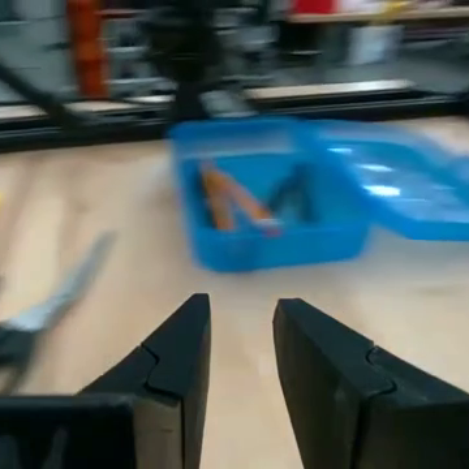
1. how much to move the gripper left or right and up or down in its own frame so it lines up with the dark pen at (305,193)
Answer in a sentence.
You'd move 8.5 centimeters right and 4.3 centimeters down.
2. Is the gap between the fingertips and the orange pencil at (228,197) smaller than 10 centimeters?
Nope.
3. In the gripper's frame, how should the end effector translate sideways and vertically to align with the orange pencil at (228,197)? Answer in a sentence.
It's 1.3 centimeters right and 3.9 centimeters down.
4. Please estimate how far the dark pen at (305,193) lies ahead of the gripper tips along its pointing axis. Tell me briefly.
27.9 centimeters.
